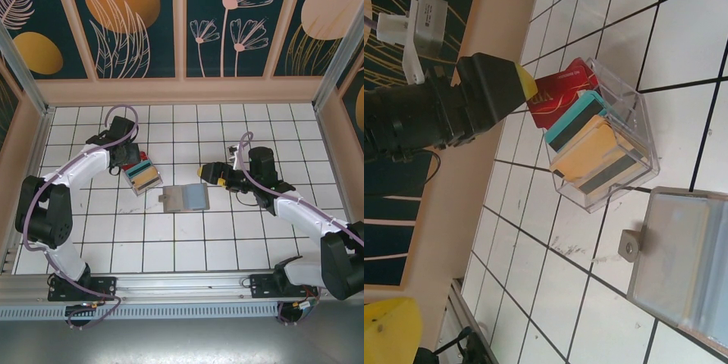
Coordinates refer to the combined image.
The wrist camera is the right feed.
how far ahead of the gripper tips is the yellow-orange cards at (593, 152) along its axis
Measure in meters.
Around 0.226 m.
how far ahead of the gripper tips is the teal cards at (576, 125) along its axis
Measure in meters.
Around 0.253 m.
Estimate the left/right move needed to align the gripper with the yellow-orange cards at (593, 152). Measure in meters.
Right: 0.017 m.
